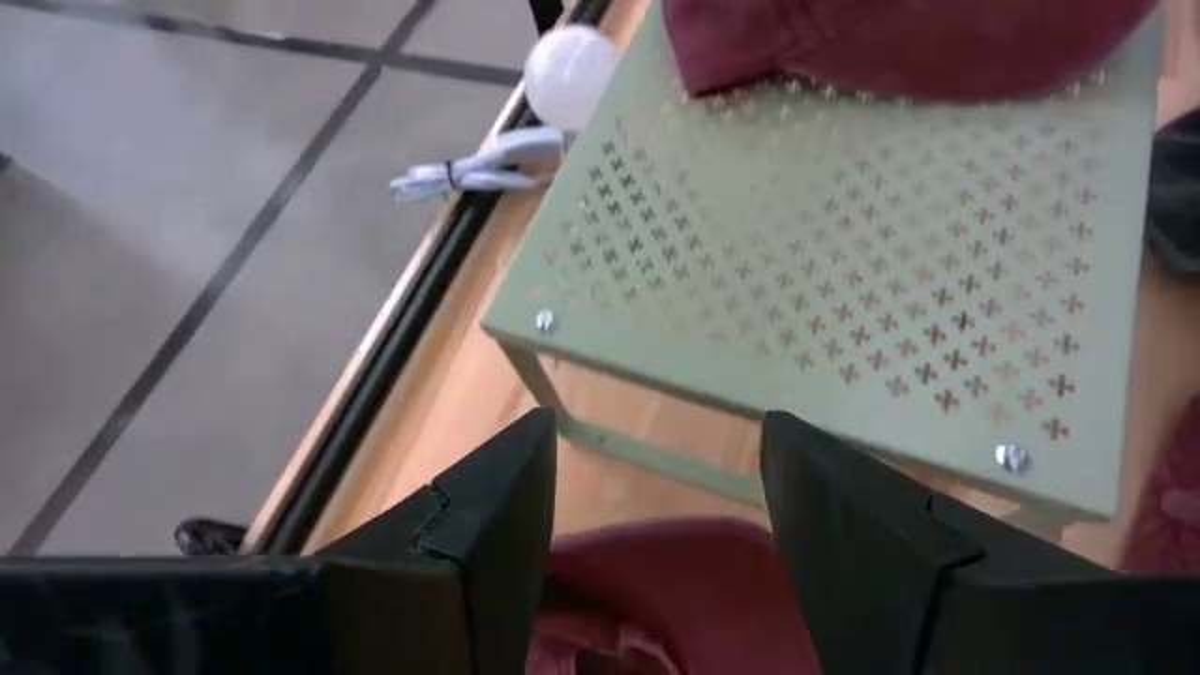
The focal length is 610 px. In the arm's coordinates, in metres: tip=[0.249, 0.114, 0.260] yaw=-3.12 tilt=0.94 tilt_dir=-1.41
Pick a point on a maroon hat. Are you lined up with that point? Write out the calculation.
Maroon hat: pixel (655, 599)
Going straight down, the gripper lands at: (717, 632)
Offset right in the picture: about -0.030 m
Offset up in the picture: about 0.016 m
Picture right, in the arm's axes = (cos(yaw), sin(yaw)) = (cos(-3.12), sin(-3.12)) = (-1.000, -0.022)
Picture up, in the arm's axes = (-sin(yaw), cos(yaw)) = (0.022, -1.000)
Move = offset right * picture right + offset up * picture up = -0.030 * (-1.000, -0.022) + 0.016 * (0.022, -1.000) = (0.030, -0.015) m
Goal = tip + move = (0.249, 0.114) + (0.030, -0.015) = (0.279, 0.099) m
Distance to move = sqrt(0.030^2 + (-0.015)^2) = 0.034 m
Lined up (within 0.02 m)? 0.034 >= 0.02, so no
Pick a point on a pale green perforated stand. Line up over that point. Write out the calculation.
Pale green perforated stand: pixel (882, 263)
Going straight down, the gripper lands at: (717, 632)
Offset right in the picture: about 0.079 m
Offset up in the picture: about 0.107 m
Picture right, in the arm's axes = (cos(yaw), sin(yaw)) = (cos(-3.12), sin(-3.12)) = (-1.000, -0.022)
Picture up, in the arm's axes = (-sin(yaw), cos(yaw)) = (0.022, -1.000)
Move = offset right * picture right + offset up * picture up = 0.079 * (-1.000, -0.022) + 0.107 * (0.022, -1.000) = (-0.077, -0.109) m
Goal = tip + move = (0.249, 0.114) + (-0.077, -0.109) = (0.172, 0.005) m
Distance to move = sqrt((-0.077)^2 + (-0.109)^2) = 0.133 m
Lined up before the move (within 0.02 m)? 0.133 >= 0.02, so no
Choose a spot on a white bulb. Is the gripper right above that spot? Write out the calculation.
White bulb: pixel (570, 70)
Going straight down, the gripper lands at: (717, 632)
Offset right in the picture: about -0.046 m
Offset up in the picture: about 0.265 m
Picture right, in the arm's axes = (cos(yaw), sin(yaw)) = (cos(-3.12), sin(-3.12)) = (-1.000, -0.022)
Picture up, in the arm's axes = (-sin(yaw), cos(yaw)) = (0.022, -1.000)
Move = offset right * picture right + offset up * picture up = -0.046 * (-1.000, -0.022) + 0.265 * (0.022, -1.000) = (0.052, -0.264) m
Goal = tip + move = (0.249, 0.114) + (0.052, -0.264) = (0.301, -0.150) m
Distance to move = sqrt(0.052^2 + (-0.264)^2) = 0.269 m
Lined up (within 0.02 m)? 0.269 >= 0.02, so no
